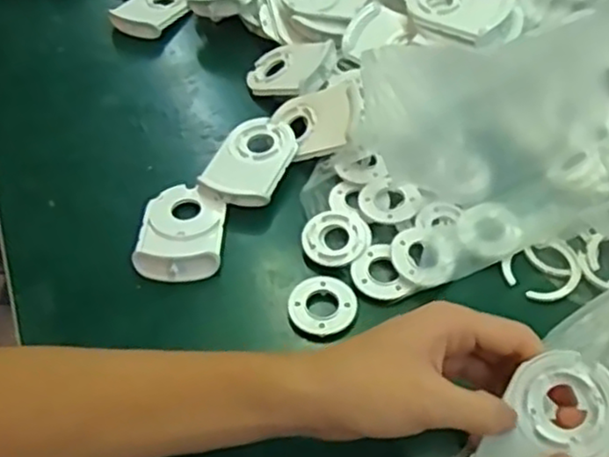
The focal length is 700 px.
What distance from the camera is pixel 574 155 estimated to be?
20.84 inches

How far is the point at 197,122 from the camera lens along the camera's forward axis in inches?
23.28

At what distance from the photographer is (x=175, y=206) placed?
20.22 inches

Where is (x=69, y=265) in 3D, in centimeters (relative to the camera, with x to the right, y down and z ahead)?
(-16.1, 2.6, 47.9)

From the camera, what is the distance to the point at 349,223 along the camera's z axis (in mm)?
492

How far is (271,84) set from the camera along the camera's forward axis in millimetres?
596

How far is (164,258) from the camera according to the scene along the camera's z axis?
47.2 cm

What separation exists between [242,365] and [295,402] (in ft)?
0.111

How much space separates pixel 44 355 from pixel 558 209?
34.4 centimetres

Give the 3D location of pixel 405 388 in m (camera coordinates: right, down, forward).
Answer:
(0.049, 0.077, 0.335)

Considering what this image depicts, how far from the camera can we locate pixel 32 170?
0.556m

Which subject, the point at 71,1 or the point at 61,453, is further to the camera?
the point at 71,1

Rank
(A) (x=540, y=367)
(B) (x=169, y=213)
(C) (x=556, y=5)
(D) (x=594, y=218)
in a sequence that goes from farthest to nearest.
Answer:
(C) (x=556, y=5), (B) (x=169, y=213), (D) (x=594, y=218), (A) (x=540, y=367)

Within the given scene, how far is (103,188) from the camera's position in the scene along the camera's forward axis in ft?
1.743

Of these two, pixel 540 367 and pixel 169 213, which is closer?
pixel 540 367

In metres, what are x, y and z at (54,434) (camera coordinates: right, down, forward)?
(-0.124, 0.102, 0.346)

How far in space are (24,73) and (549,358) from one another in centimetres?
53.2

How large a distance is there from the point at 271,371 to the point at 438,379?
0.082 meters

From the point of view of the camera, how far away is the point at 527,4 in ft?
1.985

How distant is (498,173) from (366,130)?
4.08 inches

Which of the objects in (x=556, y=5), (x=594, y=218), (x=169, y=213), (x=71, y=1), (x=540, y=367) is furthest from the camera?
(x=71, y=1)

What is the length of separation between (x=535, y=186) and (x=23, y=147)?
1.335 ft

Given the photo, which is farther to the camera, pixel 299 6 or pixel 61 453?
pixel 299 6
